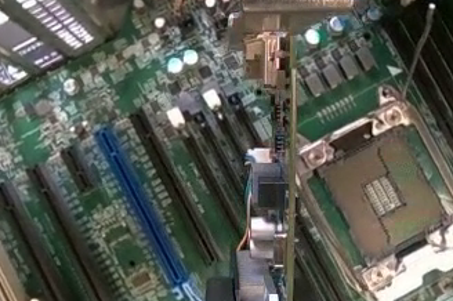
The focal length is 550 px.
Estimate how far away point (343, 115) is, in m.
0.292
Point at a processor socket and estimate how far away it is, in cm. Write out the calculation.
Pixel: (383, 202)
Opposite edges: (360, 149), (411, 246)
Apparent size = √((411 - 360)² + (246 - 149)²) = 110 px
Actual size ≈ 5.7 cm
Depth = focal length · actual size / apparent size = 550 · 5.7 / 110 = 28.5 cm
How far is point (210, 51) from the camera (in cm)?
29.5
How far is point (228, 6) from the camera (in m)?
0.294
